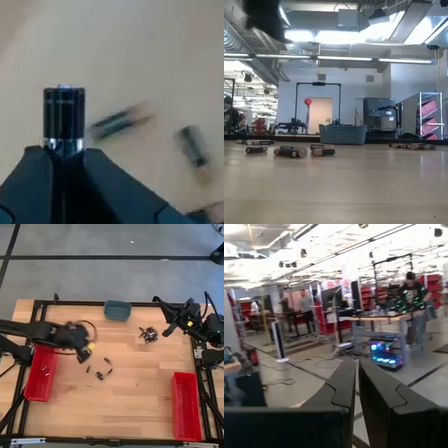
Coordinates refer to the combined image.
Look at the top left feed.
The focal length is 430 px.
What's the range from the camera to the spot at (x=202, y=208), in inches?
13.1 in
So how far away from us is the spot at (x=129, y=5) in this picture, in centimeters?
37.1 cm
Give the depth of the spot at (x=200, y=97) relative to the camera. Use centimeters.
35.9 cm
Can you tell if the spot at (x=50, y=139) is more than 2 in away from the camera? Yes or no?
yes
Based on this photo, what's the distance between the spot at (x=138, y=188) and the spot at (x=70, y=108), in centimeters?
2.5 cm
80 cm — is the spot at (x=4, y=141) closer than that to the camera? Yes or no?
yes
